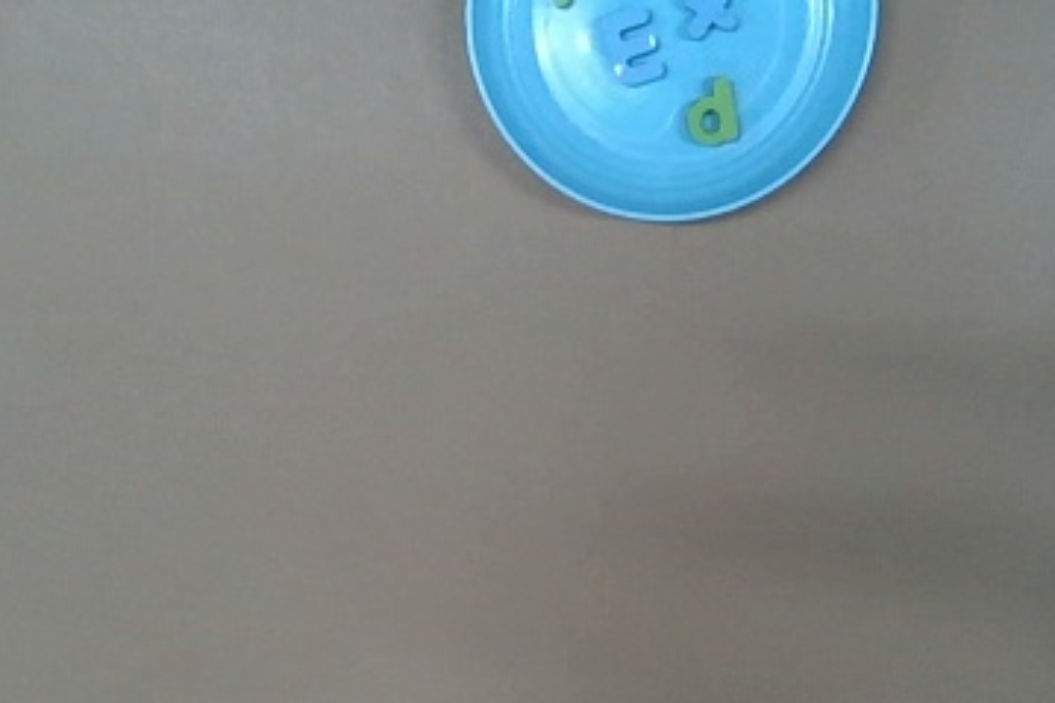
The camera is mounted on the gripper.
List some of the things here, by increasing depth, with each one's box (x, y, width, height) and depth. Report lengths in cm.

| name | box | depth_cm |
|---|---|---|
| blue letter | [594, 9, 73, 76] | 57.3 |
| green letter | [685, 76, 56, 71] | 57.9 |

